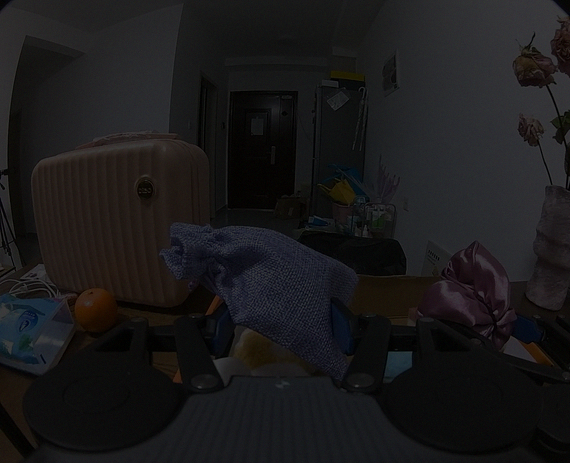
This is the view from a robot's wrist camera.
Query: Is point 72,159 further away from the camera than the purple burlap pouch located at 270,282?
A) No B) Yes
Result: B
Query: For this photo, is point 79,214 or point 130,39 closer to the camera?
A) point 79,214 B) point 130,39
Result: A
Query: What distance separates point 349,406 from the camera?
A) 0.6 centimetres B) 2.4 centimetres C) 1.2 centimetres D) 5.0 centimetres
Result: D
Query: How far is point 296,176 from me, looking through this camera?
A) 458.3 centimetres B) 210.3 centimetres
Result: A
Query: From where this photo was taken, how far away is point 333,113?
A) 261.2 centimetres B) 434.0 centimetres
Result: A
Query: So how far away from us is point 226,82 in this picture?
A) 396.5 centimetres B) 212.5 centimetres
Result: A
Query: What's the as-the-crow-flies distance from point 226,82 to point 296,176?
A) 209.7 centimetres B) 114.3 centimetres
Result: A
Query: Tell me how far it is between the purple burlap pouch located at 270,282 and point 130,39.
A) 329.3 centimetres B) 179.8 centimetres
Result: A
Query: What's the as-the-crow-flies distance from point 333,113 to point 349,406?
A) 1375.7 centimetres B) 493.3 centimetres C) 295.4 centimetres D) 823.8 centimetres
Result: C
